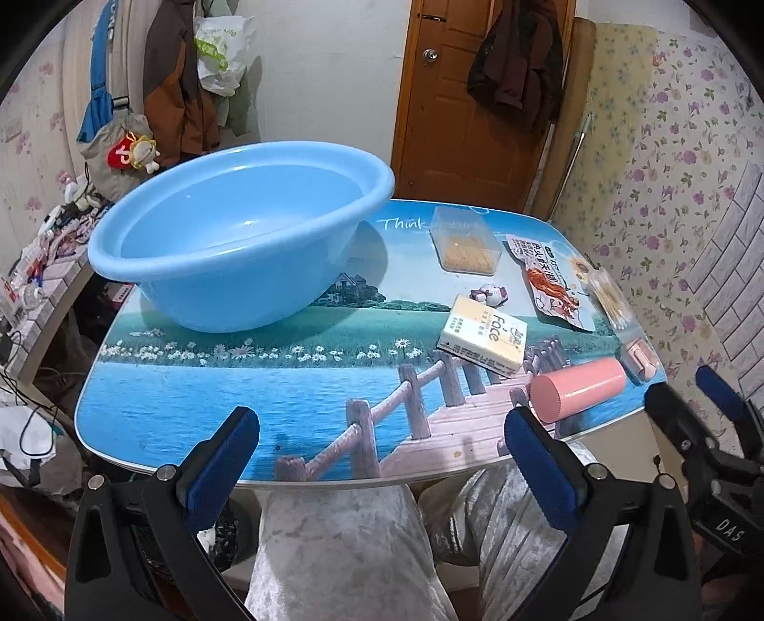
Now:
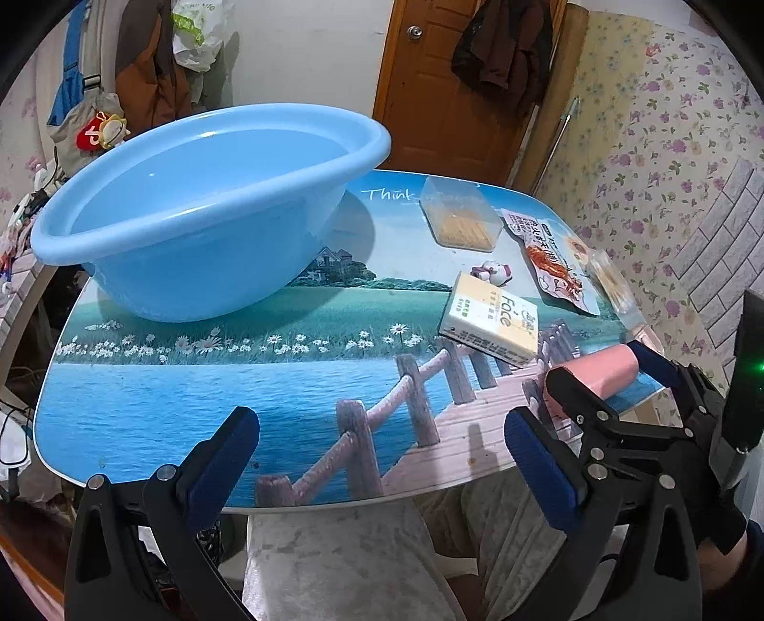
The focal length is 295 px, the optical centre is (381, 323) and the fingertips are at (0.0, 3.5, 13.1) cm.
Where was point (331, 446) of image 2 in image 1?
[340, 435]
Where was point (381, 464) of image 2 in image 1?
[379, 451]
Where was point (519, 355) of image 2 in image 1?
[506, 367]
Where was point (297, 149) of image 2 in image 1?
[318, 188]
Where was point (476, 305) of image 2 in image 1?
[468, 323]
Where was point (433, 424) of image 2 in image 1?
[426, 422]
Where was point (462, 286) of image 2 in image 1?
[457, 307]
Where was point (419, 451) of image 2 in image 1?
[412, 443]
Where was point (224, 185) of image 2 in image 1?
[253, 217]
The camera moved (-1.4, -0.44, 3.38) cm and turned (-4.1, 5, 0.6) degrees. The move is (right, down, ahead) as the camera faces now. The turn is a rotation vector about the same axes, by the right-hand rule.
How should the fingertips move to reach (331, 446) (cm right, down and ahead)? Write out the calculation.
Match in image 1: (340, 435)
Lens distortion: small
Corrected for the turn = (340, 435) rotated by (4.1, -5, -0.6) degrees = (316, 414)
Disparity in y = 414 − 446 = -32 px
Pixels from centre = 414 − 323 = 91 px
Depth = (focal length × move down − pixels from centre × move ahead) ÷ disparity = (295 × (-0.44) − 91 × 3.38) ÷ (-32) = (-129.8 − 307.58) ÷ (-32) = -437.38 ÷ (-32) = 13.7 cm
Right of the camera ≈ -2.5 cm
Down from the camera ≈ 6.2 cm
From the fingertips = (right, down, depth) − fingertips = (-2.5, 6.2, 13.7) − (0.0, 3.5, 13.1) = (-2.5, 2.7, 0.6) cm
Between the fingers? no
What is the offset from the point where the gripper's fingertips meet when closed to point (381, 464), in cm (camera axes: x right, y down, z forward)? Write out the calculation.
Match in image 1: (379, 451)
Lens distortion: small
Corrected for the turn = (379, 451) rotated by (4.1, -5, -0.6) degrees = (355, 427)
Disparity in y = 427 − 464 = -37 px
Pixels from centre = 427 − 323 = 104 px
Depth = (focal length × move down − pixels from centre × move ahead) ÷ disparity = (295 × (-0.44) − 104 × 3.38) ÷ (-37) = (-129.8 − 351.52) ÷ (-37) = -481.32 ÷ (-37) = 13.0 cm
Right of the camera ≈ 0.0 cm
Down from the camera ≈ 6.8 cm
From the fingertips = (right, down, depth) − fingertips = (0.0, 6.8, 13.0) − (0.0, 3.5, 13.1) = (0.0, 3.3, -0.1) cm
Between the fingers? no
